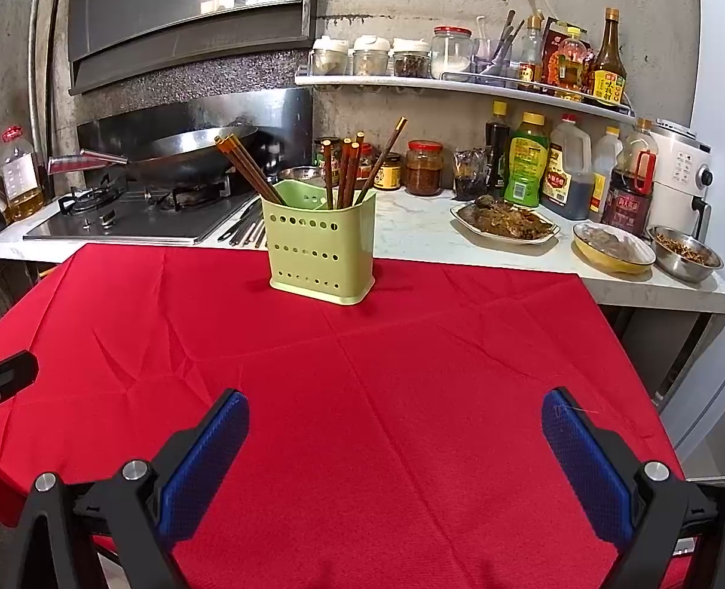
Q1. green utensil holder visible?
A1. yes

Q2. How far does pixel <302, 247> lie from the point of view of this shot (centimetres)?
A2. From where the picture was taken, pixel <302, 247> is about 46.6 cm away.

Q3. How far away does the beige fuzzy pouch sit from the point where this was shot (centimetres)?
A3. I don't see the beige fuzzy pouch anywhere in the frame.

